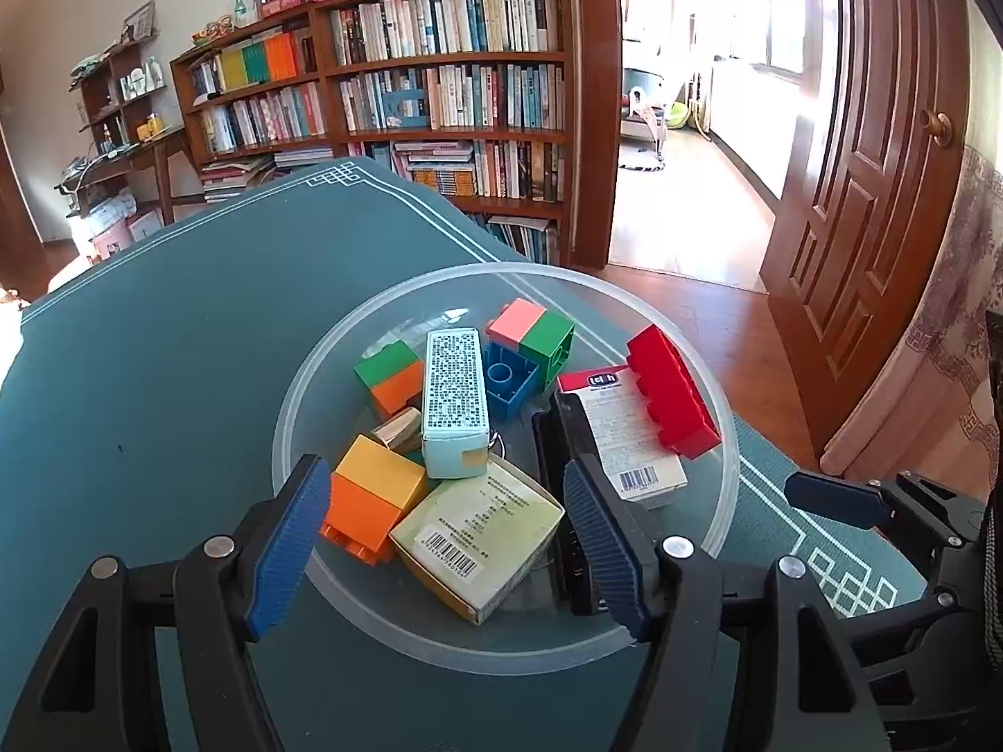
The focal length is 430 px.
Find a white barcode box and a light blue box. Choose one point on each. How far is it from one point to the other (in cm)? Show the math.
White barcode box: pixel (625, 436), depth ≈ 18.1 cm
Light blue box: pixel (455, 400), depth ≈ 15.3 cm
Offset across the image ≈ 8.2 cm
Depth offset = 18.1 - 15.3 = 2.8 cm
Distance = √(offset across the image² + depth offset²) = √(8.2² + 2.8²) = 8.7 cm
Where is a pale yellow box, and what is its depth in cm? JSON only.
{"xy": [486, 540], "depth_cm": 13.7}
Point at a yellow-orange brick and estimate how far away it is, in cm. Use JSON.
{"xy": [376, 495], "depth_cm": 15.2}
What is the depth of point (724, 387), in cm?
109.1
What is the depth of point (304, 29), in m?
1.116
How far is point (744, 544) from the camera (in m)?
0.158
